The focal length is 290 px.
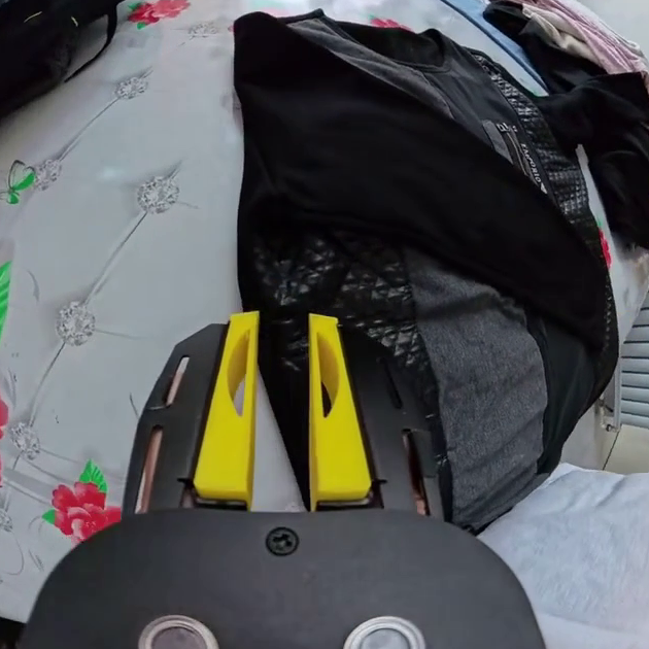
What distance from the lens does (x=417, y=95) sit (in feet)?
0.89

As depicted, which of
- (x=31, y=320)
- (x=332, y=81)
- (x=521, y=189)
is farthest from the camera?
(x=521, y=189)

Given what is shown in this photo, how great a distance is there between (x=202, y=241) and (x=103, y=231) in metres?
0.09

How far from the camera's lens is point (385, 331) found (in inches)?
9.76

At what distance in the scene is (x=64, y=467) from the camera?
171mm

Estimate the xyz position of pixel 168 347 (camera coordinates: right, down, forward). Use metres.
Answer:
(-0.123, 0.019, 0.207)

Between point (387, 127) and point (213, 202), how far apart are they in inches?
7.16

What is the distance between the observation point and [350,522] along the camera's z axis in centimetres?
5.2

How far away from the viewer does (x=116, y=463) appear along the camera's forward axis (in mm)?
188

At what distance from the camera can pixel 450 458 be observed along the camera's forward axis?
25.4 cm

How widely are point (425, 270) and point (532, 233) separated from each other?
6.94 inches

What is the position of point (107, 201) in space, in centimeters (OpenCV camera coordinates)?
(-18.8, -10.9, 19.4)

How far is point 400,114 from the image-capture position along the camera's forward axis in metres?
0.25

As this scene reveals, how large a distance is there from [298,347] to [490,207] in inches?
9.96

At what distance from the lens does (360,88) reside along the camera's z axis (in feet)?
0.78

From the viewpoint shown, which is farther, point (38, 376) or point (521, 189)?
point (521, 189)

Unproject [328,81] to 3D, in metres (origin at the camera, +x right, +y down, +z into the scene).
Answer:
(0.011, -0.243, 0.232)

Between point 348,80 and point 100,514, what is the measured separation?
1.599 ft

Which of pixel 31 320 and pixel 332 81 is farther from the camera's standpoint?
pixel 332 81

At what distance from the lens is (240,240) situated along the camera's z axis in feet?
0.66

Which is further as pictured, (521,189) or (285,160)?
(521,189)

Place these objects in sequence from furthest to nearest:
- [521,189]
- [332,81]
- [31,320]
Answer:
1. [521,189]
2. [332,81]
3. [31,320]

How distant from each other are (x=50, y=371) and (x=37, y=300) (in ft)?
0.21
